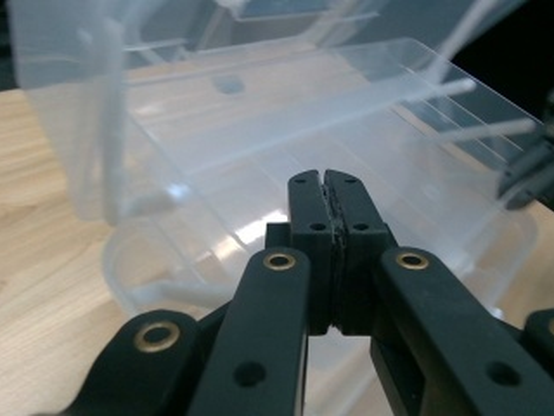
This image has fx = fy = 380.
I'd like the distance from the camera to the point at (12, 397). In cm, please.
24.8

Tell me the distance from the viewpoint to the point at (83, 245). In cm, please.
33.0

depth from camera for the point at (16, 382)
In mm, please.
253

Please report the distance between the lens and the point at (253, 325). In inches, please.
2.4

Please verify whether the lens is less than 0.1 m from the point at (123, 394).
yes

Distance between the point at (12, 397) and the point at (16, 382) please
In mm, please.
9

